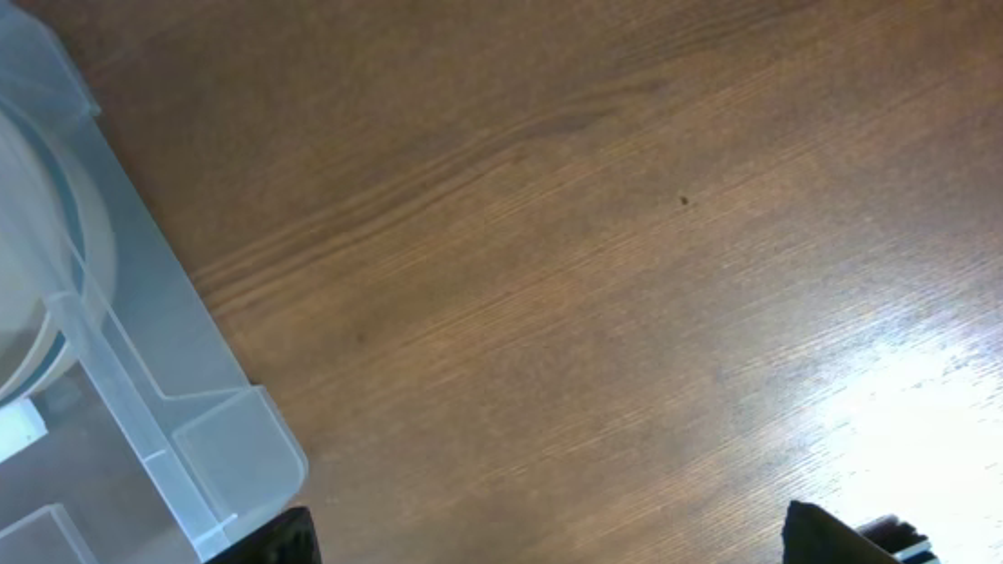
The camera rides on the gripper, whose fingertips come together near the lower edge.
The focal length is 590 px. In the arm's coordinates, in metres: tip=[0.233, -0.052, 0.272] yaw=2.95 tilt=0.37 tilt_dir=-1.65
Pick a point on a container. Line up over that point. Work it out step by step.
Container: at (113, 505)
Spot straight below the gripper: (558, 353)
Gap right in the picture ≈ -0.304 m
Gap up in the picture ≈ -0.110 m
Picture right, in the arm's axes = (cos(yaw), sin(yaw)) = (cos(2.95), sin(2.95)) = (-0.982, 0.190)
Picture up, in the arm's axes = (-sin(yaw), cos(yaw)) = (-0.190, -0.982)
Move = gap right × picture right + gap up × picture up = -0.304 × (-0.982, 0.190) + (-0.110) × (-0.190, -0.982) = (0.319, 0.050) m
New position = tip + move = (0.233, -0.052) + (0.319, 0.050) = (0.552, -0.002) m
Distance to move = √(0.319² + 0.050²) = 0.323 m
Lined up before the move (within 0.02 m)? 0.323 ≥ 0.02, so no
